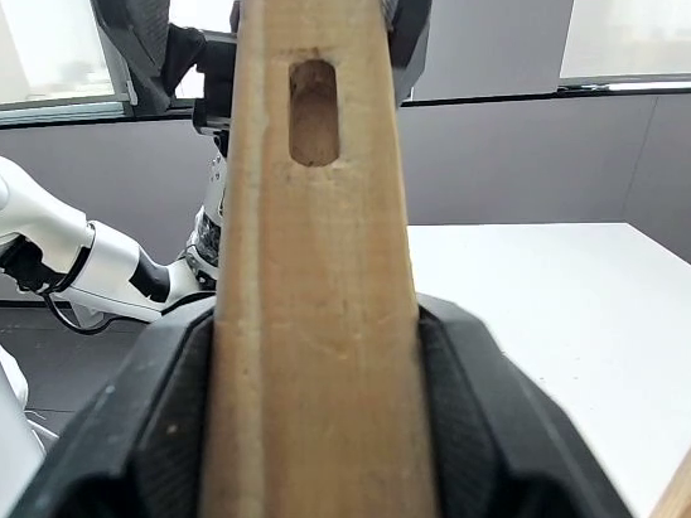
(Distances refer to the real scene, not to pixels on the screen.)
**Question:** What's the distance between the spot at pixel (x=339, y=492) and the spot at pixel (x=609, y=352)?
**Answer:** about 56.1 centimeters

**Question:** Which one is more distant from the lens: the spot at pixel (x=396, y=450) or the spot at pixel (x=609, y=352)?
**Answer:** the spot at pixel (x=609, y=352)

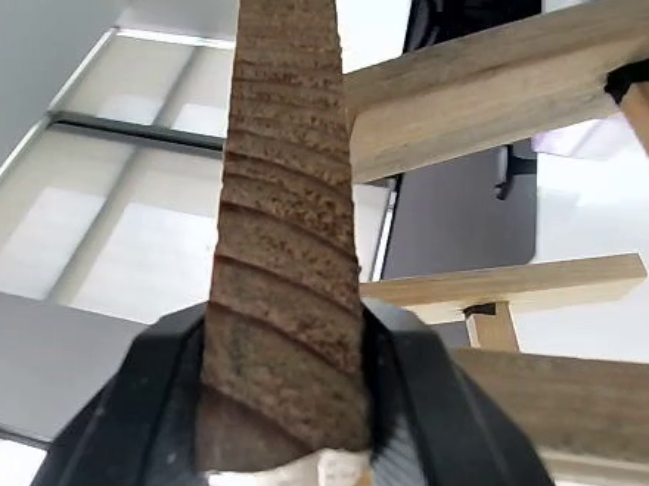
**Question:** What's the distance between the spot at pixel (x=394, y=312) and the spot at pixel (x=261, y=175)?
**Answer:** about 4.0 centimeters

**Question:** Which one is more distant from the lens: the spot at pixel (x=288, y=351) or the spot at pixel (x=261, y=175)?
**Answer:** the spot at pixel (x=261, y=175)

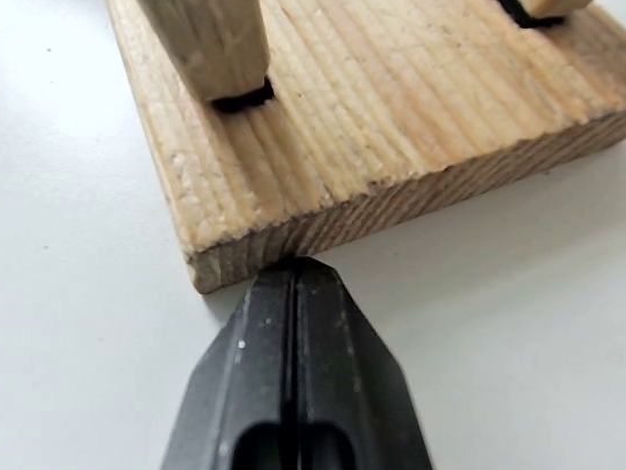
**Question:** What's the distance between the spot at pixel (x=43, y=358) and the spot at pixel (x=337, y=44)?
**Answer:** about 11.1 centimeters

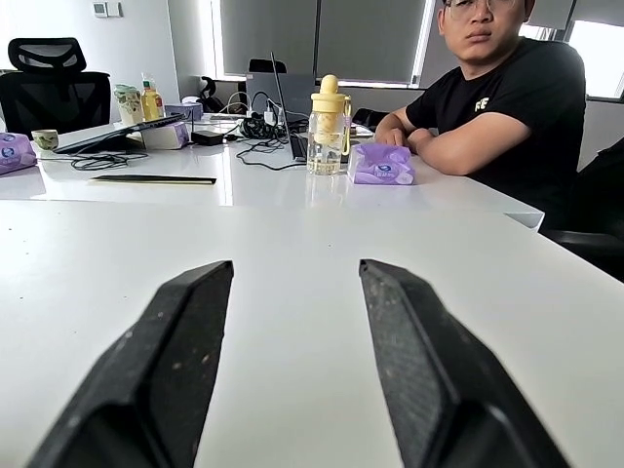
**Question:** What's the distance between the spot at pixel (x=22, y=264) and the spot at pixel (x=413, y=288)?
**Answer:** about 36.3 centimeters

